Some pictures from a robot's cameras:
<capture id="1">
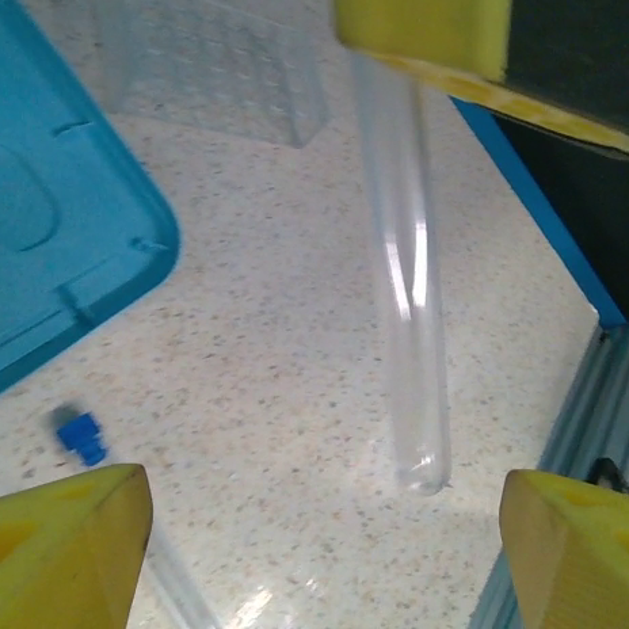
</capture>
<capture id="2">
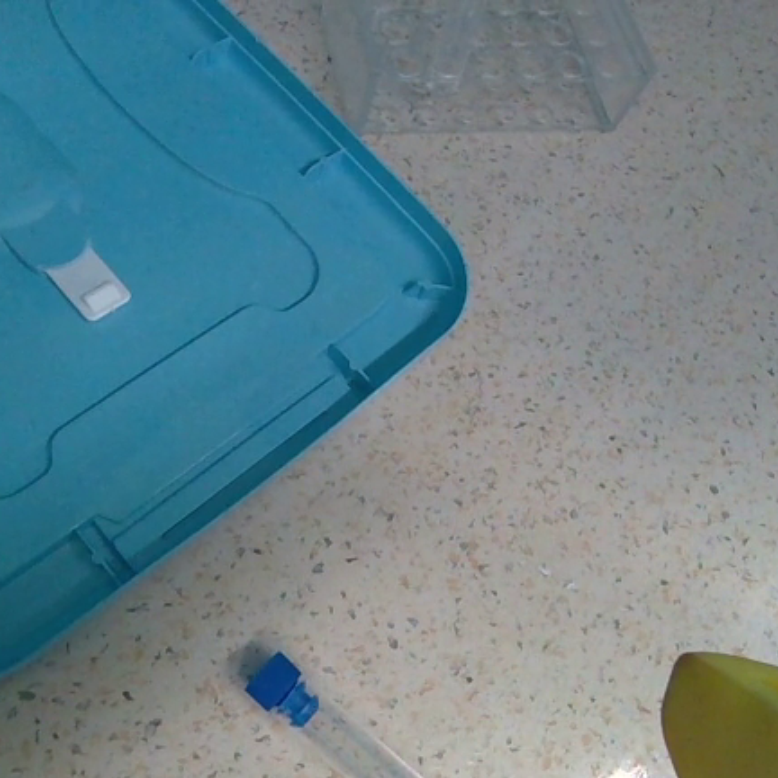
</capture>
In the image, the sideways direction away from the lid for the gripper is right.
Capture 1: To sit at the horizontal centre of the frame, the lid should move right.
